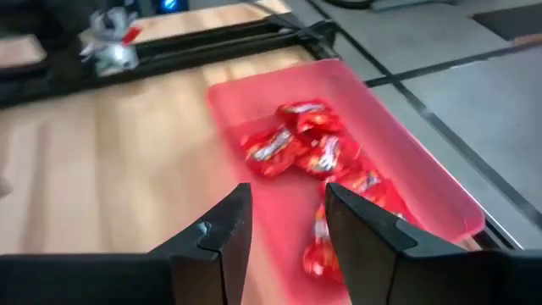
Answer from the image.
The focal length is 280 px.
Estimate the camera's range to the shiny red candy packet near (272,147). (in cm)
Approximately 33.4 cm
what's the side-to-side gap from the fingers to the shiny red candy packet near (272,147)
(in cm)
Left by 0.8 cm
